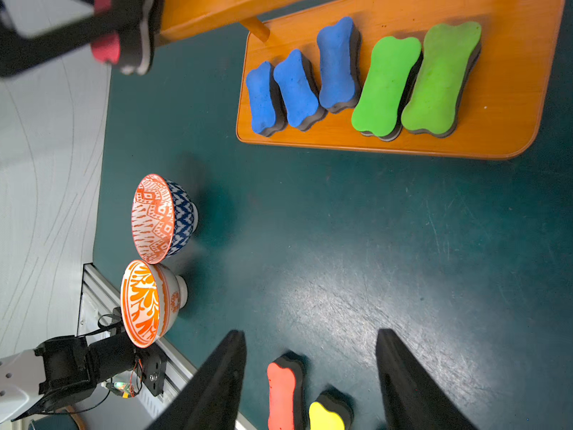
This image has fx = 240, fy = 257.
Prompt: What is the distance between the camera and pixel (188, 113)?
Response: It's about 40.2 centimetres away.

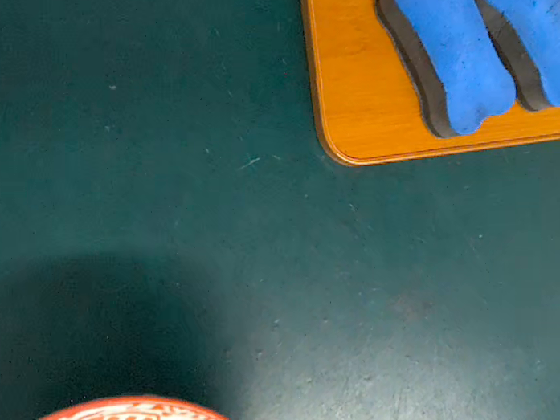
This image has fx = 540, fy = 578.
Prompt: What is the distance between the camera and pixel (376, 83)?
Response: It's about 23.4 centimetres away.

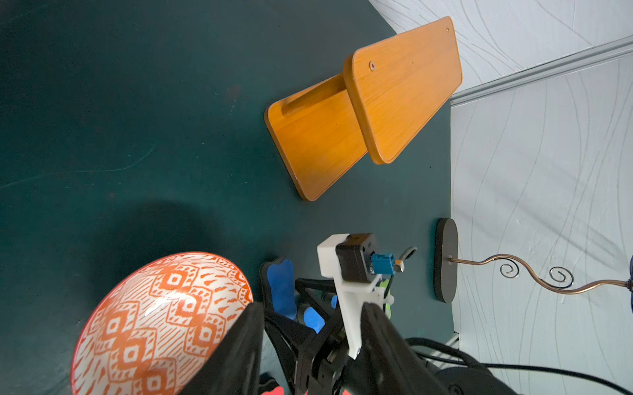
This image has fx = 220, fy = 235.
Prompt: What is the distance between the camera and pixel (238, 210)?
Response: It's about 25.3 centimetres away.

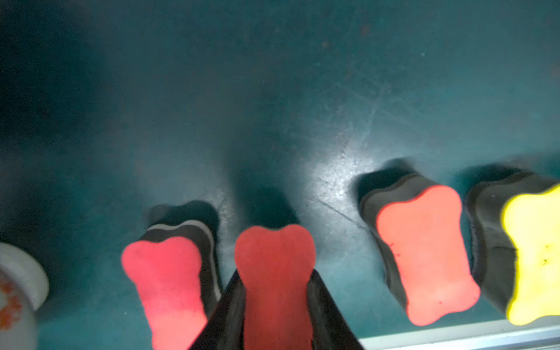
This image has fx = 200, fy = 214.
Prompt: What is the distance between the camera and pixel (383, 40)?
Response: It's about 8.5 centimetres away.

